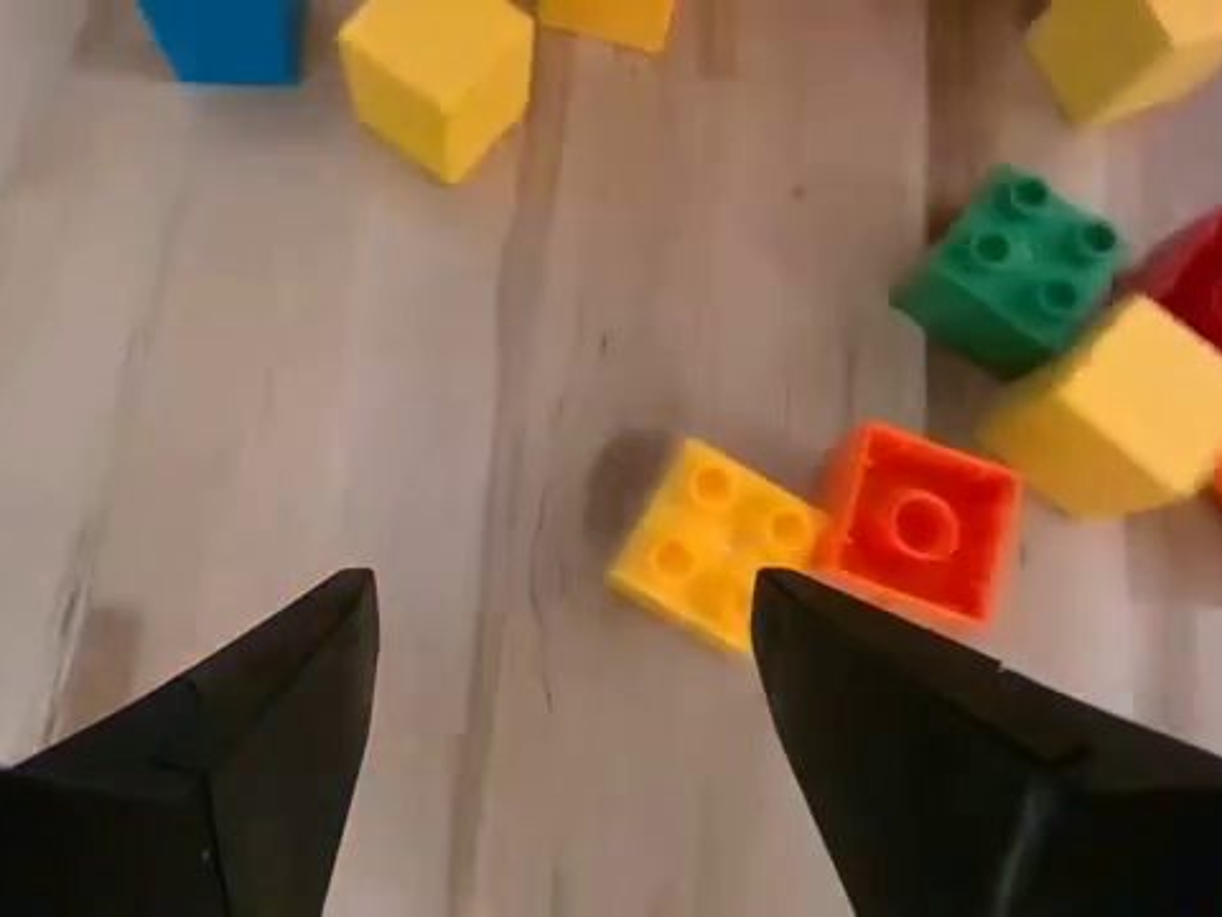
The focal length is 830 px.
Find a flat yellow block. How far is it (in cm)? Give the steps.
Position in the image: (716, 541)
Edge pixels: (675, 622), (760, 474)
Apparent size = sqrt((760 - 675)**2 + (622 - 474)**2) = 171 px
True size ~ 3.3 cm
Distance from the camera = focal length * true size / apparent size = 830 * 3.3 / 171 = 16.0 cm
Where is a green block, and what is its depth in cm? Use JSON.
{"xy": [1004, 266], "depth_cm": 16.8}
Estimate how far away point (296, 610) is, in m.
0.091
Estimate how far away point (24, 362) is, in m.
0.185
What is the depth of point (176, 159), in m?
0.197
